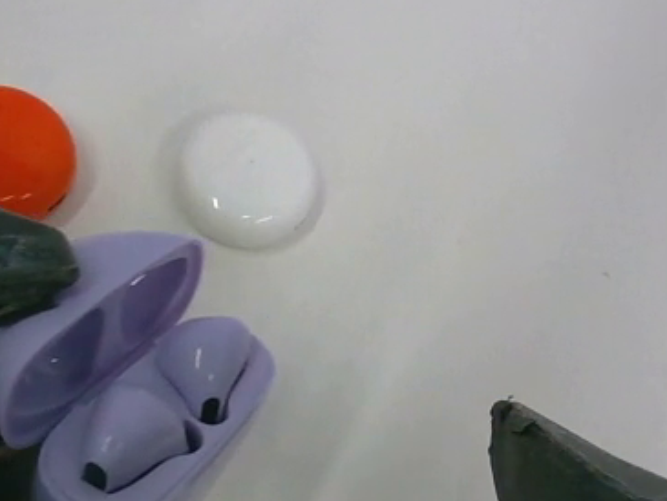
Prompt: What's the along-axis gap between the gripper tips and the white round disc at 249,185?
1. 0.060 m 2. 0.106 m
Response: 2

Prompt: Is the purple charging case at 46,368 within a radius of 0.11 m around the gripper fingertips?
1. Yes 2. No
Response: 1

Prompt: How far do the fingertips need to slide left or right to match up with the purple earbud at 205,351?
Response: 0.013 m left

